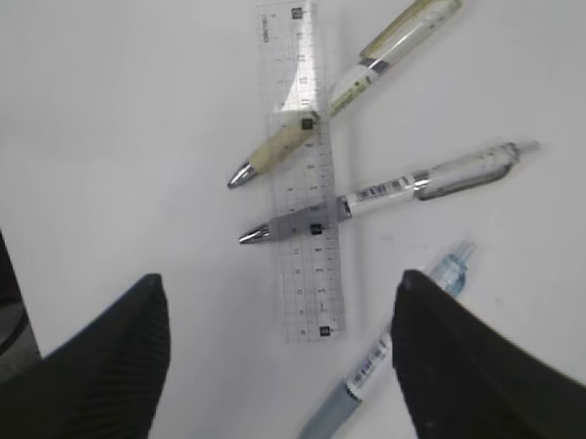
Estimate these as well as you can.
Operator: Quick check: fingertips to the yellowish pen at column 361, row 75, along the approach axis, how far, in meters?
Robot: 0.121m
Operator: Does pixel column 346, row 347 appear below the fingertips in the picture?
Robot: yes
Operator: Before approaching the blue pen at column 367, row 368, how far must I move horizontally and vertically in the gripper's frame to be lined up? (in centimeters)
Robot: right 4.5cm, then down 10.6cm
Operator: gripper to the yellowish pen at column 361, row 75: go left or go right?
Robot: right
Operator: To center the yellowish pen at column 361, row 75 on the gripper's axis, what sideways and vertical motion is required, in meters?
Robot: right 0.040m, then up 0.027m
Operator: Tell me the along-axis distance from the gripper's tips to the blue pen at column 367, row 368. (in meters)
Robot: 0.076m
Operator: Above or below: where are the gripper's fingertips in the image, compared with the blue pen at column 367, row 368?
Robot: above
